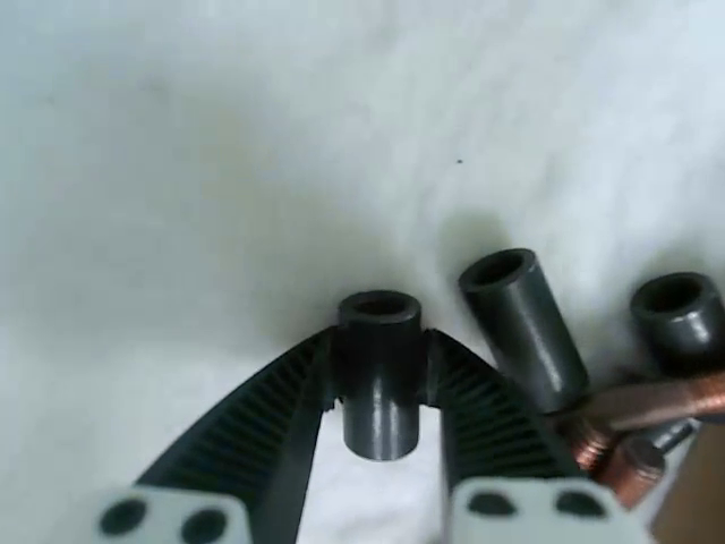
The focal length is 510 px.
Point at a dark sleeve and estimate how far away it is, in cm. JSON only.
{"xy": [380, 408], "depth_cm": 11.8}
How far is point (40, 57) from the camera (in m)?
0.103
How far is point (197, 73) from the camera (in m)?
0.108
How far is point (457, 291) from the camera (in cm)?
13.1
